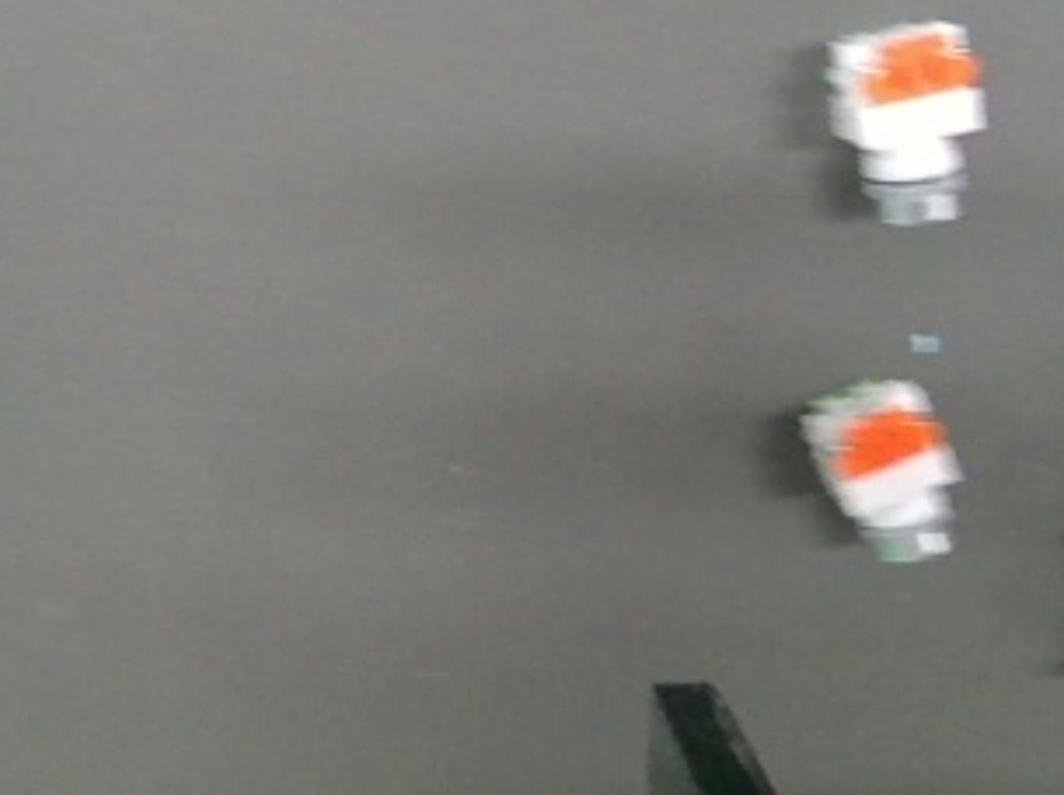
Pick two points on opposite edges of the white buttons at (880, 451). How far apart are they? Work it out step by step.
Actual size ≈ 6.9 cm
Edge pixels: (848, 387), (933, 556)
Size in pixels = √((933 - 848)² + (556 - 387)²) = 189 px
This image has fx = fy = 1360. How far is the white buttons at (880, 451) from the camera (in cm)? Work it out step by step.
Distance from the camera = focal length × actual size / size in pixels = 1360 × 6.9 / 189 = 49.7 cm
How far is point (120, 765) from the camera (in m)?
0.54
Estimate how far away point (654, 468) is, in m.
0.50
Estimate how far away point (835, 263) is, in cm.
47.9
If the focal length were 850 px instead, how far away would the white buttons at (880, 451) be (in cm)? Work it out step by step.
Distance from the camera = focal length × actual size / size in pixels = 850 × 6.9 / 189 = 31.0 cm
